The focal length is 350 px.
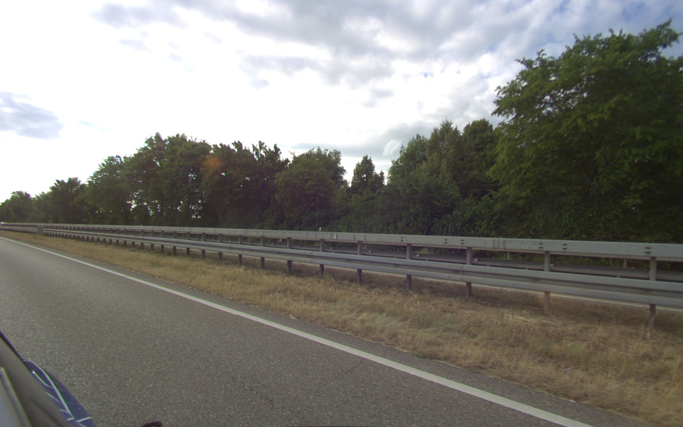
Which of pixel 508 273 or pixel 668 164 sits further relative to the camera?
pixel 668 164

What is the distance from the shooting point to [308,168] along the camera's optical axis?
2797 centimetres

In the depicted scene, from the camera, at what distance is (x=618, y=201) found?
15440 millimetres

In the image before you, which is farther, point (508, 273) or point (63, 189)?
point (63, 189)

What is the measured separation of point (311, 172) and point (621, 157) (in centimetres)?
1931

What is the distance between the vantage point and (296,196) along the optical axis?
2810 centimetres

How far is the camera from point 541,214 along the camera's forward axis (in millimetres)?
17417

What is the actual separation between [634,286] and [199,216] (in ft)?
131

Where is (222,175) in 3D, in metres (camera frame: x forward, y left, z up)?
(33.65, 10.74, 3.42)

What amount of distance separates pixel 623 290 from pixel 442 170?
2615 cm

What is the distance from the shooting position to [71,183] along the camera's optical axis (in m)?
78.2

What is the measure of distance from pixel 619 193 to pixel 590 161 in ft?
5.86

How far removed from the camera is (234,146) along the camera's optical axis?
3642 centimetres

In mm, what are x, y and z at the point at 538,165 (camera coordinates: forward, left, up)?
(16580, -9469, 2098)

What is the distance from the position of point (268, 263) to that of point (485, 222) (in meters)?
13.6

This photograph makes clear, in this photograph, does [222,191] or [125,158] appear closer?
[222,191]

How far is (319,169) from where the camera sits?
92.5 ft

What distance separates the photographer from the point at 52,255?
15404mm

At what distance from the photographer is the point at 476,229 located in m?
20.1

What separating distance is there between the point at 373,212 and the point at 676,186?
54.0 ft

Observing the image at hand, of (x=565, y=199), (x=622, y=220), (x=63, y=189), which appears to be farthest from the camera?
(x=63, y=189)

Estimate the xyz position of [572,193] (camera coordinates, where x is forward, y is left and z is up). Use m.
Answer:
(16.85, -11.21, 0.87)

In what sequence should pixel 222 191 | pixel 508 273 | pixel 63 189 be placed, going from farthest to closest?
pixel 63 189 → pixel 222 191 → pixel 508 273
